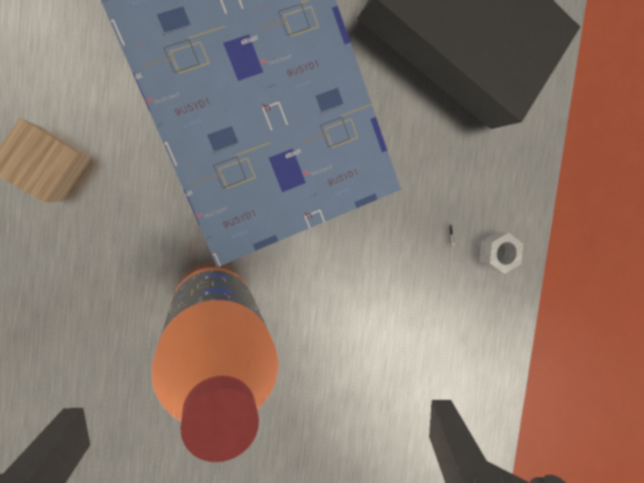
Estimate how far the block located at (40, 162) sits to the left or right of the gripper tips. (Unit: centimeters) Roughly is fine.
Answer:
Left by 16 cm
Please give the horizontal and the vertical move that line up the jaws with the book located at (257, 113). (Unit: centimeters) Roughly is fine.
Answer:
Left by 2 cm / up by 9 cm
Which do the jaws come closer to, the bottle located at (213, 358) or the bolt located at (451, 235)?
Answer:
The bottle
